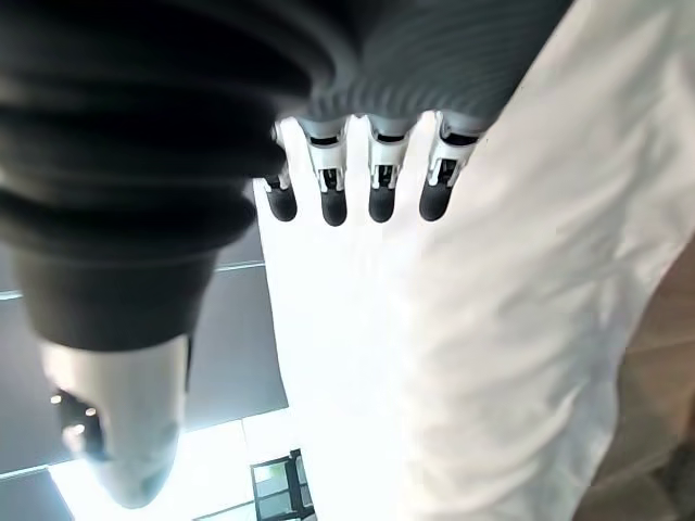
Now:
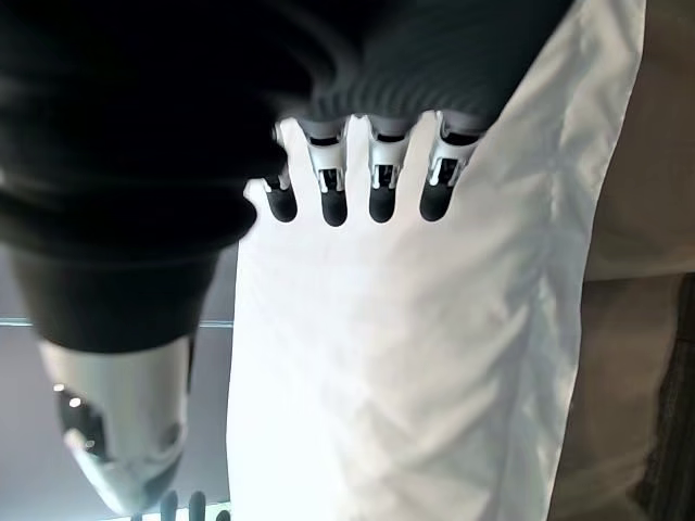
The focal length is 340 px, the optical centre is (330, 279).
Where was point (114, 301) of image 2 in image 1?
on the gripper
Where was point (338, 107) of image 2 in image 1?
on the gripper
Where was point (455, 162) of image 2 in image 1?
on the gripper
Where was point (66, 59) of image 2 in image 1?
on the gripper
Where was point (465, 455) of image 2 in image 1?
out of view
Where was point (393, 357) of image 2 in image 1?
out of view
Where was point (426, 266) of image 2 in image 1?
[492, 496]
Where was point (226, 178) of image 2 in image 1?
on the gripper
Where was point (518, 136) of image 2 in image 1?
[566, 397]
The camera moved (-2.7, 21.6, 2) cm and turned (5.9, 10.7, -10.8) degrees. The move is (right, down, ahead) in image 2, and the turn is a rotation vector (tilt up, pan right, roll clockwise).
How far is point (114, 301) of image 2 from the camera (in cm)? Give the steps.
In image 1: it moves with the camera, so can't triangulate
Depth ≈ 6.6 cm
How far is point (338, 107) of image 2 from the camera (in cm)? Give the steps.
In image 1: it moves with the camera, so can't triangulate
Depth ≈ 8.7 cm
